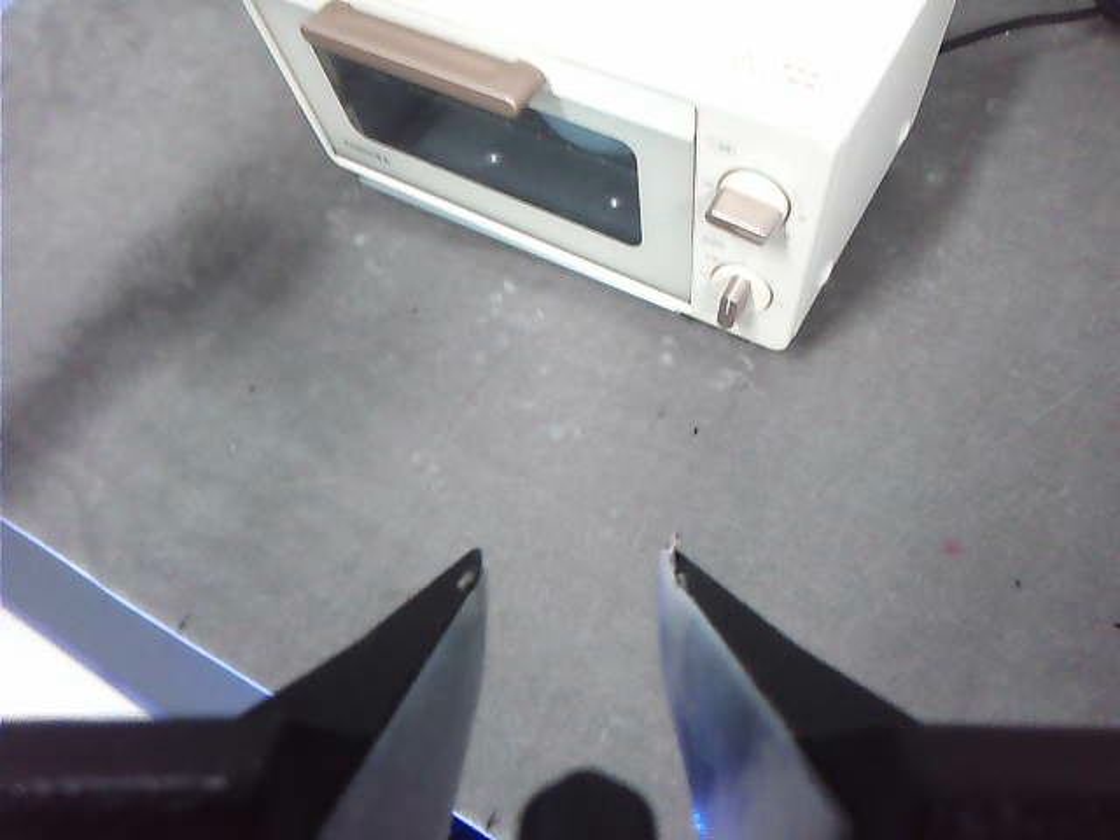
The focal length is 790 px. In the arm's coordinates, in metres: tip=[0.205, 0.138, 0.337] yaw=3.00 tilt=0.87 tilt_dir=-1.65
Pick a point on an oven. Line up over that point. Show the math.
Oven: pixel (665, 125)
Where the gripper would land: (610, 759)
Gap right in the image ≈ 0.032 m
Gap up in the image ≈ 0.252 m
Image right, in the arm's axes = (cos(yaw), sin(yaw)) = (cos(3.00), sin(3.00)) = (-0.990, 0.141)
Image up, in the arm's axes = (-sin(yaw), cos(yaw)) = (-0.141, -0.990)
Move = gap right × image right + gap up × image up = 0.032 × (-0.990, 0.141) + 0.252 × (-0.141, -0.990) = (-0.067, -0.245) m
Goal = tip + move = (0.205, 0.138) + (-0.067, -0.245) = (0.138, -0.107) m
Distance to move = √((-0.067)² + (-0.245)²) = 0.254 m
Already lined up (within 0.02 m)? 0.254 ≥ 0.02, so no
